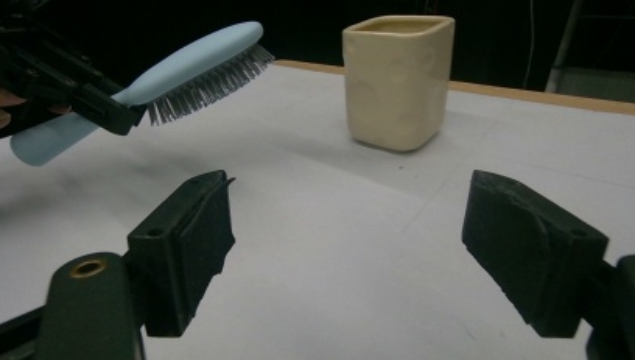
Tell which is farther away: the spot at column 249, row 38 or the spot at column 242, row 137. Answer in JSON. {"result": "spot at column 242, row 137"}
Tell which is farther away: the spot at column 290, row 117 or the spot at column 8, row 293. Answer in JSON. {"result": "spot at column 290, row 117"}
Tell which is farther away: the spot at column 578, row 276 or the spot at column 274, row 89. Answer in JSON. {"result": "spot at column 274, row 89"}
